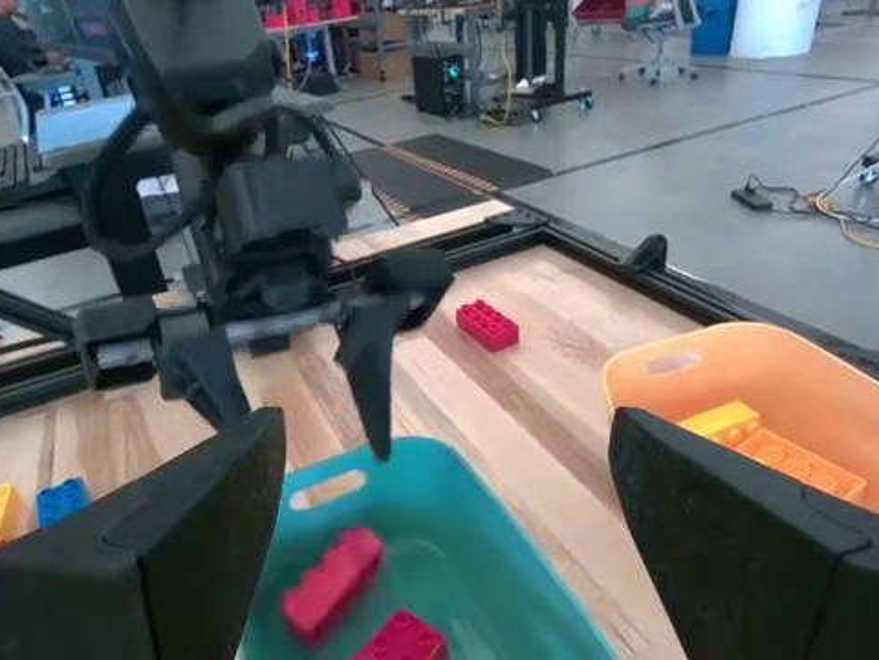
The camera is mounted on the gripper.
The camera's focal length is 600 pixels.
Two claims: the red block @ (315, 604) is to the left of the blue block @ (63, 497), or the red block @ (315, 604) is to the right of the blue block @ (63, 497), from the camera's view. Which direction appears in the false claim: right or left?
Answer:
Left
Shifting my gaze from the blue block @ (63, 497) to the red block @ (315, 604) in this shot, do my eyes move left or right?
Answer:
Right
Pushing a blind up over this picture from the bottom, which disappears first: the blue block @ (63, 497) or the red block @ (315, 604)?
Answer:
The red block
